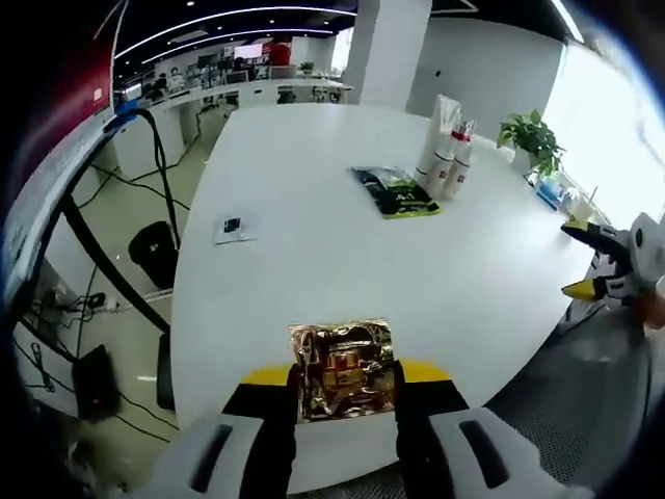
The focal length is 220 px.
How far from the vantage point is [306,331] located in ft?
0.377

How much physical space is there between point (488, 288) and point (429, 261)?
0.095 metres

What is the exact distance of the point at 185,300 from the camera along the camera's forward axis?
0.172 metres

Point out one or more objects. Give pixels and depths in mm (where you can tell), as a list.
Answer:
- shiny gold foil packet (342,367): 106 mm
- white table (312,270): 221 mm
- small card (234,228): 242 mm
- potted plant (532,135)
- dark green sachet (396,191): 345 mm

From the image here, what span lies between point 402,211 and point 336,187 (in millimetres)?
108

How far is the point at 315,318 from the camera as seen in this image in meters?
0.188

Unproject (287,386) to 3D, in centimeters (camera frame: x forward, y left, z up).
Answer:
(8.0, 2.3, -5.2)

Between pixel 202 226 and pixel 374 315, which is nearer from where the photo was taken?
pixel 374 315

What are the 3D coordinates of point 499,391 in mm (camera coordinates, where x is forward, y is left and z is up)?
(156, -164, -134)

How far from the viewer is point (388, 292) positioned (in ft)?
0.714

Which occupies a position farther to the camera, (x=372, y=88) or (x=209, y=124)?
(x=209, y=124)

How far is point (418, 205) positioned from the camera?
0.330 m

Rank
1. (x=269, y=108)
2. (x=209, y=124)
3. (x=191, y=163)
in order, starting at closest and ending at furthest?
(x=269, y=108) < (x=191, y=163) < (x=209, y=124)

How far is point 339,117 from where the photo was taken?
64.2 centimetres

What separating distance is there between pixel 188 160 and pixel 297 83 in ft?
4.807

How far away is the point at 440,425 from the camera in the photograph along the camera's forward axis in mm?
48

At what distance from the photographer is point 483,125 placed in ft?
6.046

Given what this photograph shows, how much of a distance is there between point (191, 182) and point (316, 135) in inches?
68.51
